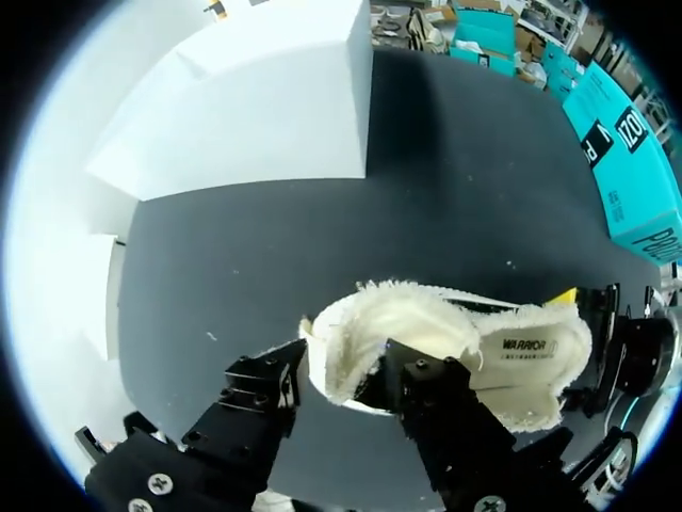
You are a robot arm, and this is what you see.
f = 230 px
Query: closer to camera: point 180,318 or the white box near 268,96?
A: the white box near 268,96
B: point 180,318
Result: A
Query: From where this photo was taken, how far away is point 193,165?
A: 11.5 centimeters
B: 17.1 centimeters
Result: B
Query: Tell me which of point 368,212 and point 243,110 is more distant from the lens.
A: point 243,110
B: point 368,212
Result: B
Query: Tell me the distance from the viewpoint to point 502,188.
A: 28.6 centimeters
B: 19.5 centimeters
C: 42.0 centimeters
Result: B
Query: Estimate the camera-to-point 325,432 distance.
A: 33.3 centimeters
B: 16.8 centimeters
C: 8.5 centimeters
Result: B
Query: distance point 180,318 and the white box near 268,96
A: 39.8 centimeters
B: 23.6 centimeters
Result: B
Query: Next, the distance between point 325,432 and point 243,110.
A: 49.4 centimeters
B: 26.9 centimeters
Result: B
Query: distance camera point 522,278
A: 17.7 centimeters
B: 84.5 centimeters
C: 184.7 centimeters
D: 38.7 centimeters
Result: A
